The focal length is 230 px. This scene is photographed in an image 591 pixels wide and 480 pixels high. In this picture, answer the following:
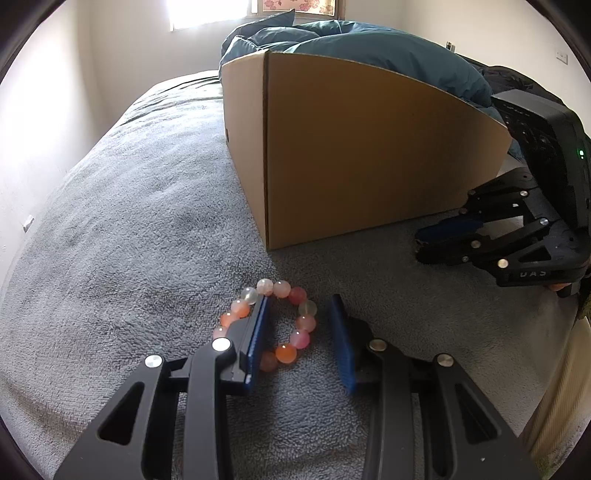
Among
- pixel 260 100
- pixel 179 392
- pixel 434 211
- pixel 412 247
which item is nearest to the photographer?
pixel 179 392

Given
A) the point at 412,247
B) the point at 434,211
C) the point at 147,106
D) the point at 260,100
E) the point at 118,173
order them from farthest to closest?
the point at 147,106 → the point at 118,173 → the point at 434,211 → the point at 412,247 → the point at 260,100

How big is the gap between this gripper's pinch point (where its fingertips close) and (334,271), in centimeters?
3.2

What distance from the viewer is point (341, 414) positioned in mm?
75

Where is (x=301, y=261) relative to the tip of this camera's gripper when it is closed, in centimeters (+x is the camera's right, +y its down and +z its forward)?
(0.3, -2.8, 0.4)

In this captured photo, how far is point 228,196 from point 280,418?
0.16 meters

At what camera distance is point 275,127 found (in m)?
0.09

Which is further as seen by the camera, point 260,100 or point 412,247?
point 412,247

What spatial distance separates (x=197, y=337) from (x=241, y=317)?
0.02m

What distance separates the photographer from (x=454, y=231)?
118mm

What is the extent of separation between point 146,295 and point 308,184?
0.11 meters

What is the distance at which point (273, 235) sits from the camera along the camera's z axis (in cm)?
13.4

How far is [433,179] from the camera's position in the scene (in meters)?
0.15

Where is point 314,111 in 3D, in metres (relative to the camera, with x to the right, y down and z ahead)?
(0.008, -0.062, 0.088)

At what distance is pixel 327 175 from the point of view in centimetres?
11.6

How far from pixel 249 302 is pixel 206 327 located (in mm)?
25

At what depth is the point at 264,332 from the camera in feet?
0.31

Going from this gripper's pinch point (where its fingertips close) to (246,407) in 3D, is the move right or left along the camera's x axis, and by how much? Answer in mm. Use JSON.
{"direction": "left", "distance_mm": 20}

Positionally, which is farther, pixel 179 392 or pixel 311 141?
pixel 311 141

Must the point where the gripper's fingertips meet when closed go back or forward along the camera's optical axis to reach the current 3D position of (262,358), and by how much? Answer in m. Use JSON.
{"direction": "back", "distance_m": 0.041}

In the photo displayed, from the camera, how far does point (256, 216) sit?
149 millimetres

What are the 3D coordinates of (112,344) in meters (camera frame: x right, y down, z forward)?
(-0.098, 0.050, 0.085)

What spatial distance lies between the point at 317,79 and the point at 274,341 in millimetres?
118

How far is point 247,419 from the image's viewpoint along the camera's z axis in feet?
0.24

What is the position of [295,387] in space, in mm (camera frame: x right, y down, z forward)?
(0, 57, 84)

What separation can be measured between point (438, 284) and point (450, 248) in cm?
2.6
